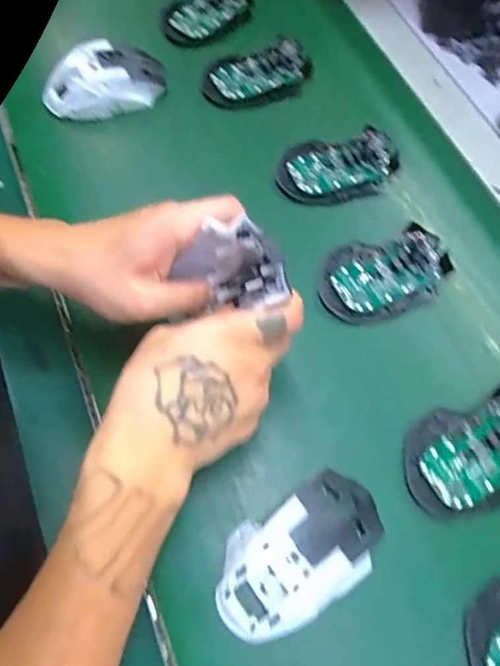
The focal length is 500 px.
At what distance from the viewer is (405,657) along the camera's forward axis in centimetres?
31.3

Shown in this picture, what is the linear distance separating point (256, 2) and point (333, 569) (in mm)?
594

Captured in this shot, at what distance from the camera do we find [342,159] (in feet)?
1.558

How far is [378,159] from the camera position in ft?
1.559

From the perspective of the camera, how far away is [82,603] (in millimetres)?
235

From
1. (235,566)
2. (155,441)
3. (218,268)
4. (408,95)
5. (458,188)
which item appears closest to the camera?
(155,441)

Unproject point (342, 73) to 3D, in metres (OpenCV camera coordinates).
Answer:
(0.100, -0.281, 0.544)

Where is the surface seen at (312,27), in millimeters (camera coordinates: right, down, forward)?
(71, -343, 564)

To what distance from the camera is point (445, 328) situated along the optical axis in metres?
0.411

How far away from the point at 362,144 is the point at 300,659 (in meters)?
0.425

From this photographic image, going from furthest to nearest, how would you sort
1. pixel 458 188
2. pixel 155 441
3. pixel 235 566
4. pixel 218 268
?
pixel 458 188, pixel 218 268, pixel 235 566, pixel 155 441

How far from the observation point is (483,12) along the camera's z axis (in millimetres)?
570

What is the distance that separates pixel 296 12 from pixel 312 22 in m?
0.026

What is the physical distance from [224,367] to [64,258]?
0.390ft

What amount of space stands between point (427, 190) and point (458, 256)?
0.085m

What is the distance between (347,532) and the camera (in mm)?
314

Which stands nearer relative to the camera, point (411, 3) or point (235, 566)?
point (235, 566)

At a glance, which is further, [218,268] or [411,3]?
[411,3]

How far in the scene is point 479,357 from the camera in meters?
0.399

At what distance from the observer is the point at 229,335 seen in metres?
0.277

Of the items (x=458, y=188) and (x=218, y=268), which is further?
(x=458, y=188)

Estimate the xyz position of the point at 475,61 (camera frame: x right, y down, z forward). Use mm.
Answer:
(255, -307, 568)

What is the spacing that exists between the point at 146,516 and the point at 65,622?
0.057m
